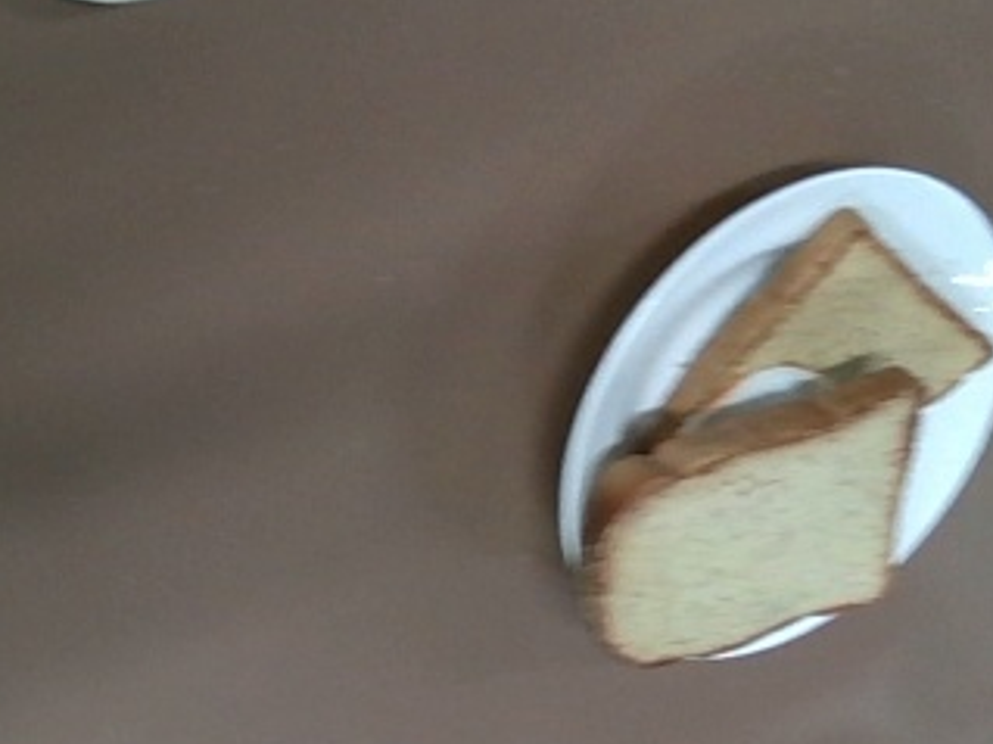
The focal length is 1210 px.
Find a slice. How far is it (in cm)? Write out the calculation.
Location: (754, 521)
Opposite edges: (585, 578), (904, 472)
Size in pixels = sqrt((904 - 585)**2 + (578 - 472)**2) = 336 px
True size ~ 13.8 cm
Depth = focal length * true size / size in pixels = 1210 * 13.8 / 336 = 49.7 cm
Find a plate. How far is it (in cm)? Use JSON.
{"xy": [922, 216], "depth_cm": 47.2}
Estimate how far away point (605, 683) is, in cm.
56.2
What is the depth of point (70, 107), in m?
0.350
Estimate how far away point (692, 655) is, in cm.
50.6
